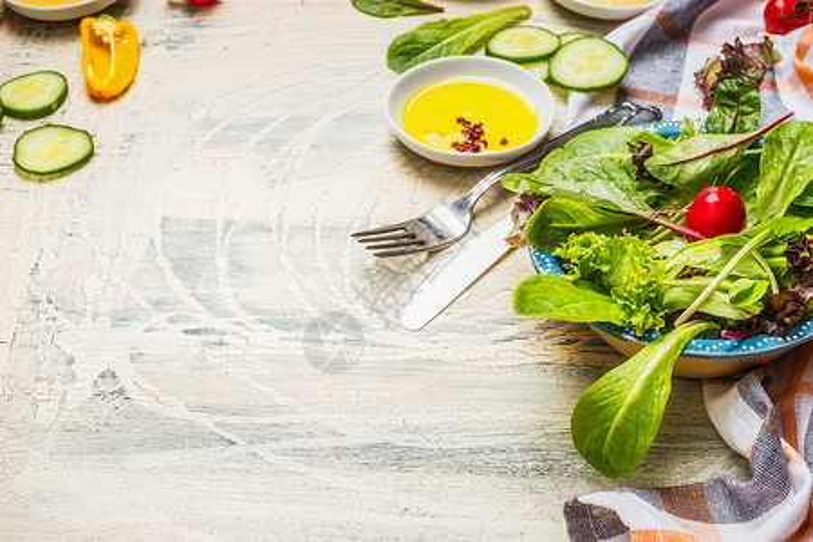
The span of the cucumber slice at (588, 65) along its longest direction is 4.4 centimetres.
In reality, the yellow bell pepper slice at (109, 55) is 3.4 centimetres wide.
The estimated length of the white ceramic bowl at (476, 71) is 9.7 centimetres.
